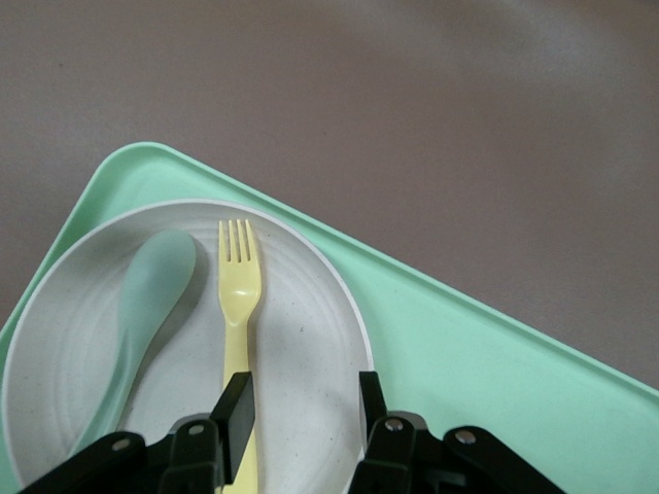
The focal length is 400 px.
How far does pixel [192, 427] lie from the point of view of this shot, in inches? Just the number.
4.6
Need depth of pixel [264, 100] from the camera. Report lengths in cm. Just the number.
25.2
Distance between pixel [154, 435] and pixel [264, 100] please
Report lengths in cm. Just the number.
20.5
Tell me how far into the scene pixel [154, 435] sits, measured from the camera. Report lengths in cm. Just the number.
21.1
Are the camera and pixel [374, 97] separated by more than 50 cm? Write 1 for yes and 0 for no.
0
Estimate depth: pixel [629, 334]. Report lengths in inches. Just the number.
8.7
